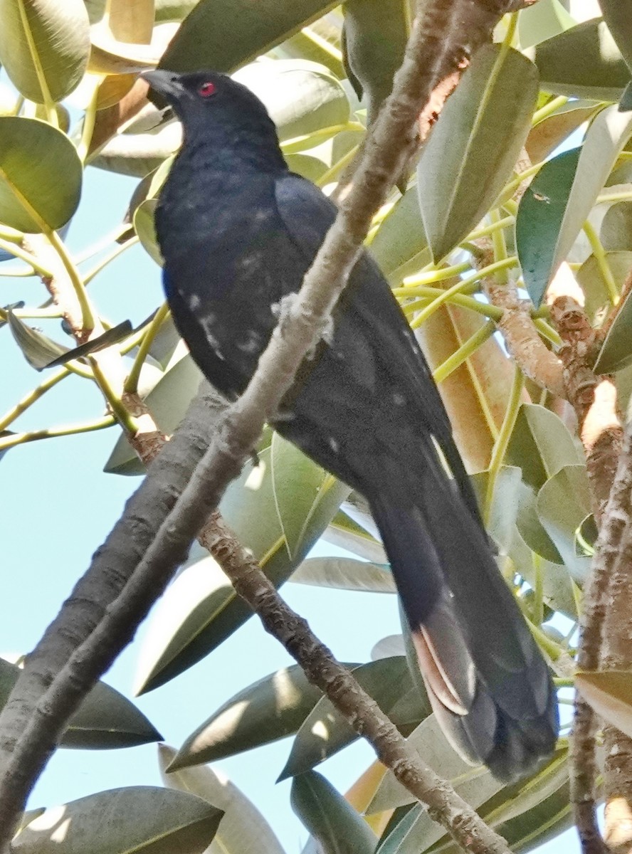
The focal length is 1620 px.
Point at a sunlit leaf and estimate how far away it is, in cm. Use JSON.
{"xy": [474, 145], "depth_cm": 80.5}
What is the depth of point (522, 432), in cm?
92.7
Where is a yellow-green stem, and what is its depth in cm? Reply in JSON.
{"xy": [503, 438], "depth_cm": 88.2}
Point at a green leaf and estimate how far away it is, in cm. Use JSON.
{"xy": [206, 583], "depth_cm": 88.7}
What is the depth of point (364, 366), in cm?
94.0
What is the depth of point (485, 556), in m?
0.890
